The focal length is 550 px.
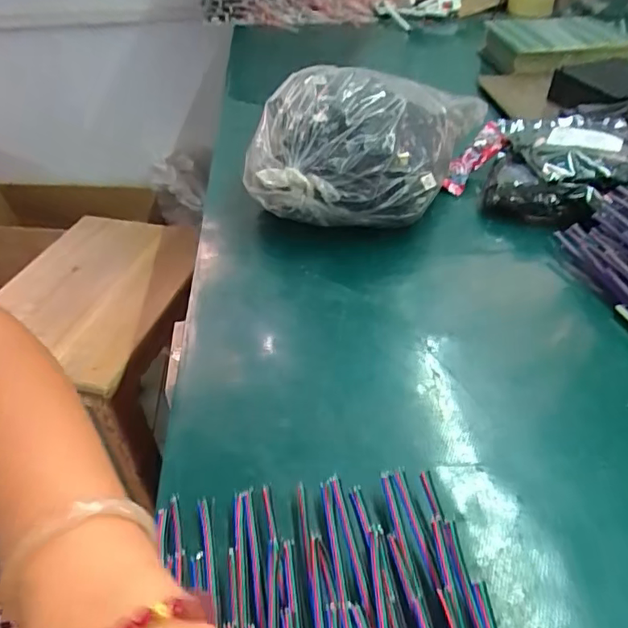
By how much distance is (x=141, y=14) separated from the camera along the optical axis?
4.522ft

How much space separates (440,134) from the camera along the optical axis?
0.52 meters

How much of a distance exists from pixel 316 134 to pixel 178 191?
106.4 cm

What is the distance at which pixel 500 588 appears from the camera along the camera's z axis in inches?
10.66

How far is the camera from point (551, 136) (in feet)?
1.95

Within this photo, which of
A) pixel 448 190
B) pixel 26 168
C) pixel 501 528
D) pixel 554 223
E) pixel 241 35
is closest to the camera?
pixel 501 528

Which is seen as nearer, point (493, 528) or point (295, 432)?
point (493, 528)

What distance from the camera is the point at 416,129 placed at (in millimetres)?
497

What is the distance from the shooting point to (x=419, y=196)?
49.4 cm

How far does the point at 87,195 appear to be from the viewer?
1.54 m

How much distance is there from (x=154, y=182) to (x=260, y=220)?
1036 millimetres

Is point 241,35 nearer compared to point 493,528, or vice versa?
point 493,528

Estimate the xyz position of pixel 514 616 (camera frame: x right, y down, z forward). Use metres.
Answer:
(0.096, 0.144, 0.261)

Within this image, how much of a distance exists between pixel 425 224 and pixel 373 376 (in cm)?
22.6

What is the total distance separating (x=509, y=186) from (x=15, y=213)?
4.727 feet

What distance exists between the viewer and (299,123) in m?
0.49

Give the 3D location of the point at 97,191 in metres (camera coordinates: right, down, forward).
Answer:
(-0.617, -0.349, 1.551)

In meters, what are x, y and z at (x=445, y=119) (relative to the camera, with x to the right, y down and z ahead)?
(0.126, -0.187, 0.524)

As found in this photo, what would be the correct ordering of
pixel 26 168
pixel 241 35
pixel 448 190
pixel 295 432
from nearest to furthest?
1. pixel 295 432
2. pixel 448 190
3. pixel 241 35
4. pixel 26 168

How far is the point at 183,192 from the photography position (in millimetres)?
1478

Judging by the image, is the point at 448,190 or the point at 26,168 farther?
the point at 26,168

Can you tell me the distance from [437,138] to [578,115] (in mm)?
241

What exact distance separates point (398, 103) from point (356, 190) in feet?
0.30
